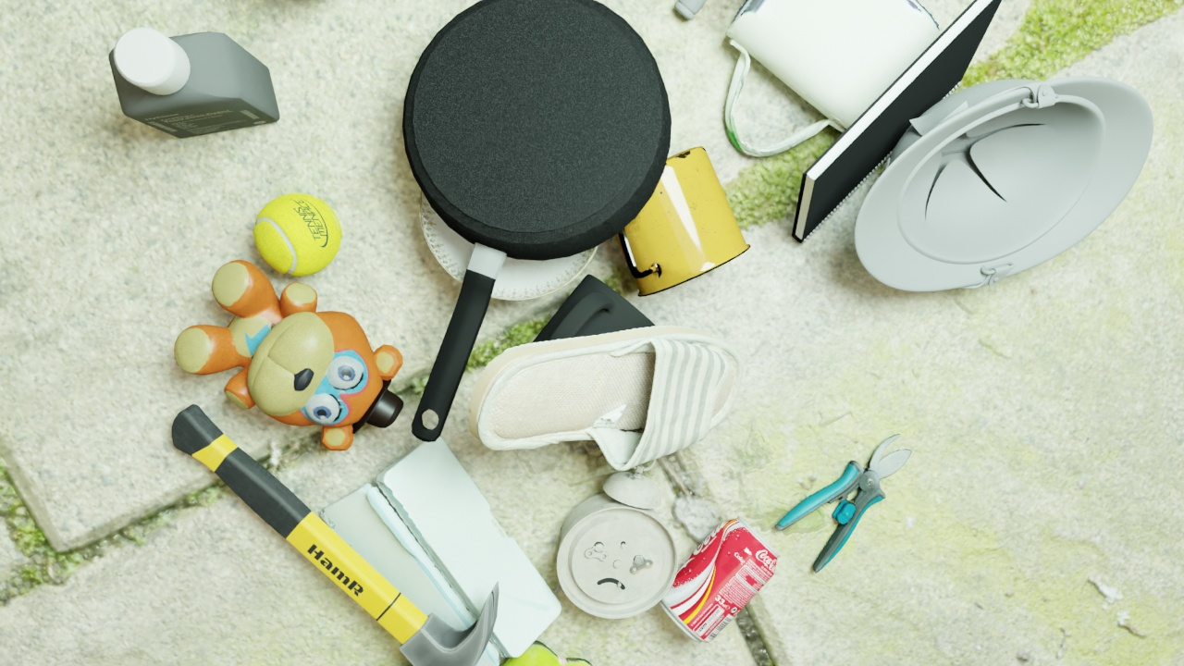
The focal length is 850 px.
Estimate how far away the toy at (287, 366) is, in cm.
67.9
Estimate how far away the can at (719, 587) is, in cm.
75.8
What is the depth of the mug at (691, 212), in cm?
69.0
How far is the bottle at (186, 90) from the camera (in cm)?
60.2
